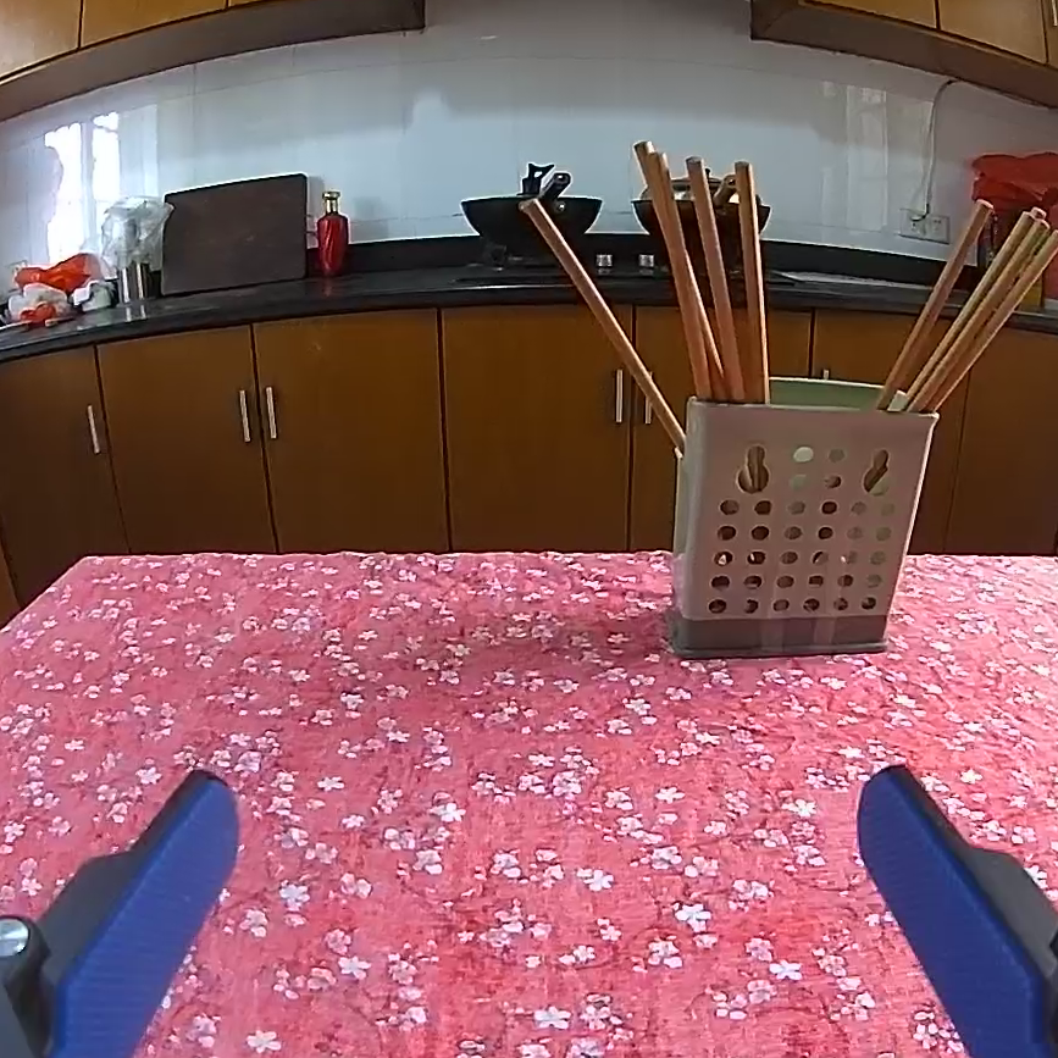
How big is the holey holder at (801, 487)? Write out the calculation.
Real size ~ 15.1 cm
Opposite edges: (795, 653), (811, 381)
Apparent size = sqrt((811 - 795)**2 + (653 - 381)**2) = 272 px
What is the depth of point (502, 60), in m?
1.619
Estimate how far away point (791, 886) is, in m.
0.252
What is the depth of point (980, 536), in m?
1.633
